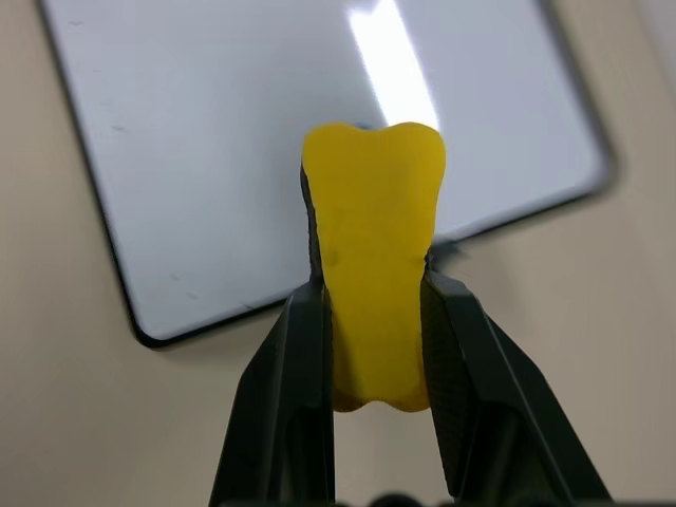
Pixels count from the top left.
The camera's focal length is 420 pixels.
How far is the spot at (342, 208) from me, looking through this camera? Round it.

0.09 m.

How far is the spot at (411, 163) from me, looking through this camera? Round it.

0.09 m.

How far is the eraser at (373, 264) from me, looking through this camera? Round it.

0.09 m.

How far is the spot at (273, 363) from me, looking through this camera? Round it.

0.07 m.

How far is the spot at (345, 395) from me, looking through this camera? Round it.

0.09 m.

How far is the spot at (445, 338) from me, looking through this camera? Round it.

0.08 m.

